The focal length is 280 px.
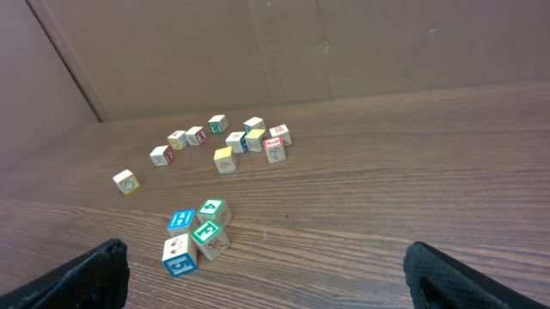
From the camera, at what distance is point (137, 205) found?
465 mm

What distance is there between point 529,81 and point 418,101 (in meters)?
0.178

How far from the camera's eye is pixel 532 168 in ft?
1.038

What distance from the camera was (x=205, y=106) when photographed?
0.776 meters

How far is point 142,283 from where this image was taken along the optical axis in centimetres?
32.2

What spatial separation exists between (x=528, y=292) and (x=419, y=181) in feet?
0.489

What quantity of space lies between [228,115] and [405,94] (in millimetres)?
406

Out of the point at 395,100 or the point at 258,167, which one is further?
the point at 395,100

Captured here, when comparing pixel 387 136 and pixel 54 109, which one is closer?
pixel 387 136

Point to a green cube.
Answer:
[206, 231]

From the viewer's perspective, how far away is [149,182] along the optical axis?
0.519 m

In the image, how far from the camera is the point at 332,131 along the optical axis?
0.504 meters

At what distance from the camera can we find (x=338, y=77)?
0.595 m

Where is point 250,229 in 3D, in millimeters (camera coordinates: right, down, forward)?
(-28, 96, 352)

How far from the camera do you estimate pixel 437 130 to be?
42.3cm

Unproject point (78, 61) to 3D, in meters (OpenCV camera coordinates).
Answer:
(-0.608, -0.288, 0.866)

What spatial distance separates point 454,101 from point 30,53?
44.53 inches
